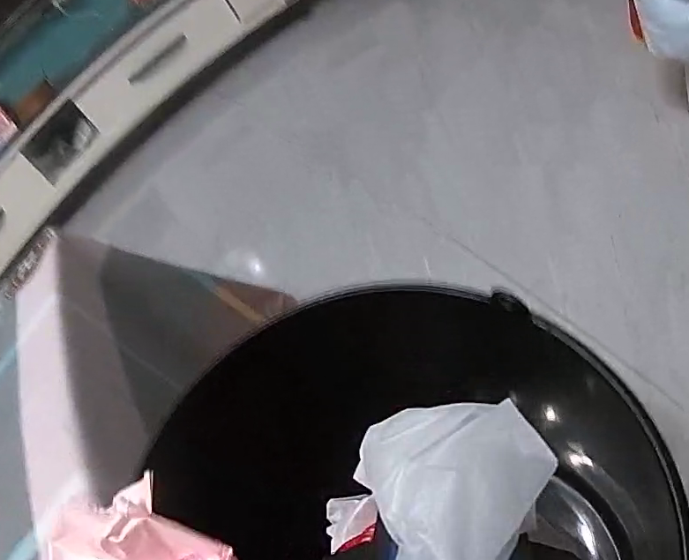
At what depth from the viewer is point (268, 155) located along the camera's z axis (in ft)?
4.23

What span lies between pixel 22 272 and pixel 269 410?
1.378ft

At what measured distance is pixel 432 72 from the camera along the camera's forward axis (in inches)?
47.03

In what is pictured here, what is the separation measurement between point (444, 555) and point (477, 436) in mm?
27

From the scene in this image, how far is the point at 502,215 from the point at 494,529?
0.77 m

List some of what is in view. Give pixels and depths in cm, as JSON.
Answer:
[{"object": "white plastic bag", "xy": [453, 504], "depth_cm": 9.2}]

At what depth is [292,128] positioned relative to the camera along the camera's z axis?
1.32 metres

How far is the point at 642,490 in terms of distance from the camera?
0.474 feet

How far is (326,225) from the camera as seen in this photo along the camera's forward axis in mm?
1000

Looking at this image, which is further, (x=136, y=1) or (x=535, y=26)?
(x=136, y=1)

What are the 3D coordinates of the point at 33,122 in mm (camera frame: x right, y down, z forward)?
(-1063, -563, 1569)

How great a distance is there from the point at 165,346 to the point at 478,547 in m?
0.54

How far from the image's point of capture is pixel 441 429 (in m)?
0.11

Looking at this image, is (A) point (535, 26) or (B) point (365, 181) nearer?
(B) point (365, 181)

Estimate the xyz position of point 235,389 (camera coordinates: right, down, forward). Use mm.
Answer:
(-51, 48, 241)

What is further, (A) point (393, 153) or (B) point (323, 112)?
(B) point (323, 112)

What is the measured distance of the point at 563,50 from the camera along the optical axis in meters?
1.03

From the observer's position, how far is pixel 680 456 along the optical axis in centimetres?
47.5
